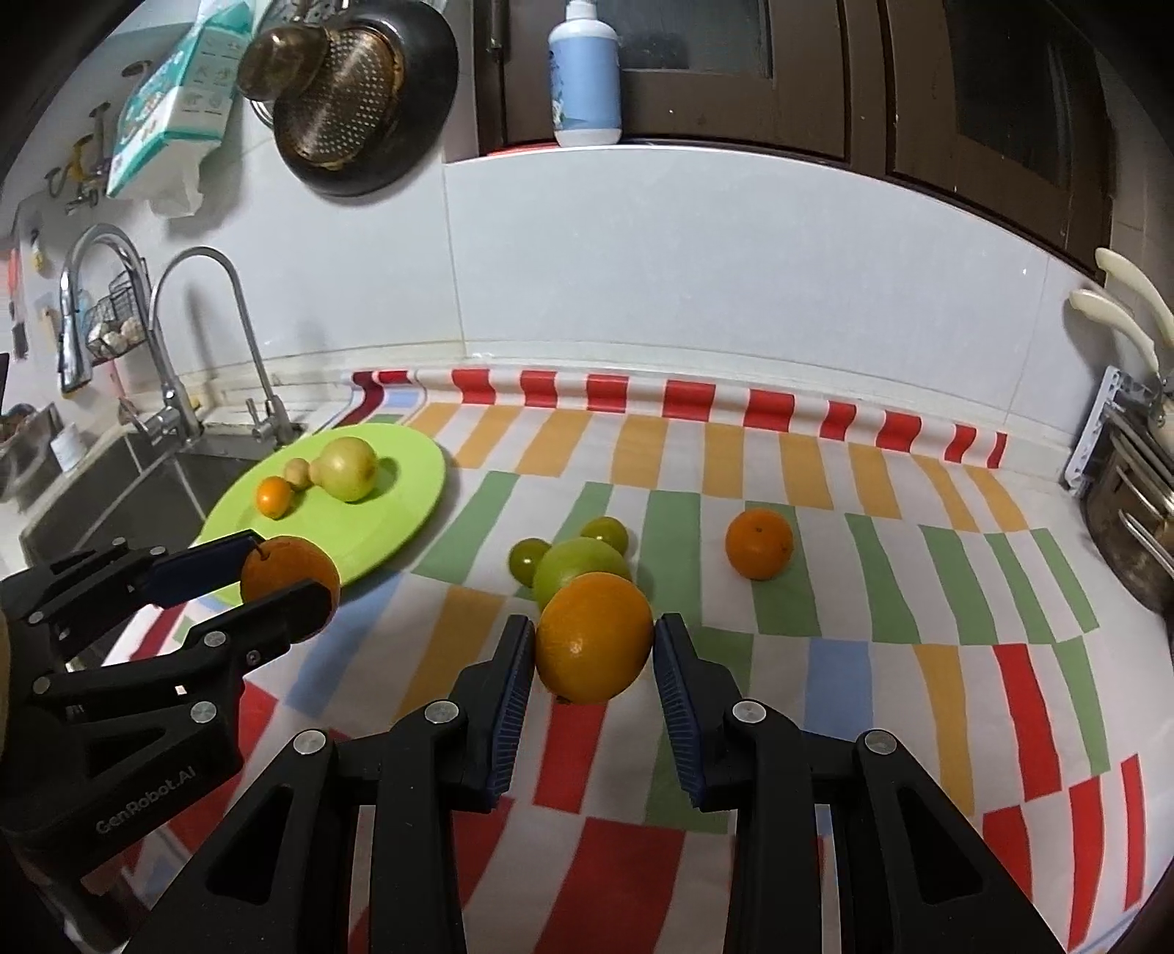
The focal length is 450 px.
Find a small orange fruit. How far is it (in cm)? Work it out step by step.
Pixel: (760, 541)
Endpoints: (759, 508), (759, 580)
Span in pixels = 580 - 508 = 72 px
Physical span ≈ 4.2 cm
Depth = focal length · physical span / span in pixels = 450 · 4.2 / 72 = 26.2 cm
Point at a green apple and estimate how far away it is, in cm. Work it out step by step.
Pixel: (572, 558)
Endpoints: (533, 581), (617, 553)
Span in pixels = √((617 - 533)² + (581 - 553)²) = 89 px
Physical span ≈ 4.4 cm
Depth = focal length · physical span / span in pixels = 450 · 4.4 / 89 = 22.2 cm
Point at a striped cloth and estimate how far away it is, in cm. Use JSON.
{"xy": [947, 604], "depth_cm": 22.6}
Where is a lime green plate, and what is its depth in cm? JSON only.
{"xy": [360, 534], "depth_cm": 28.9}
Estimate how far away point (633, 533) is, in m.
0.293
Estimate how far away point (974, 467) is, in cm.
34.3
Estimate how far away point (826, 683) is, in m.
0.199
